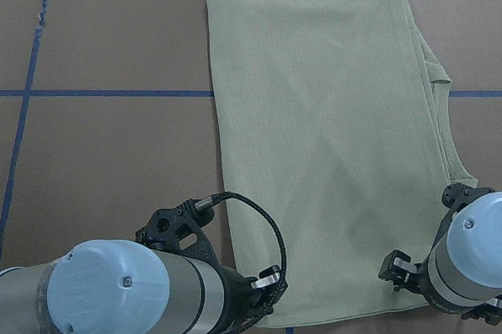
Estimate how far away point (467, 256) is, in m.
0.483
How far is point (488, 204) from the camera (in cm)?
48.1
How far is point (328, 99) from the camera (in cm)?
89.1
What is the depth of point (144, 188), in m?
0.849
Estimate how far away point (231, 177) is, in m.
0.817
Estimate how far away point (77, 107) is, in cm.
89.1
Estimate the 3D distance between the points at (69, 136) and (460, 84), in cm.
59.1
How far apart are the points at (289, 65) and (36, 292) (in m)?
0.545
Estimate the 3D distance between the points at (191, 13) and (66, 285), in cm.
61.4
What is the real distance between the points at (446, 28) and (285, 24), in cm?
25.5
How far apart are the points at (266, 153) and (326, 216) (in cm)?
12.6
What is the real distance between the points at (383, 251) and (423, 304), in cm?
8.7
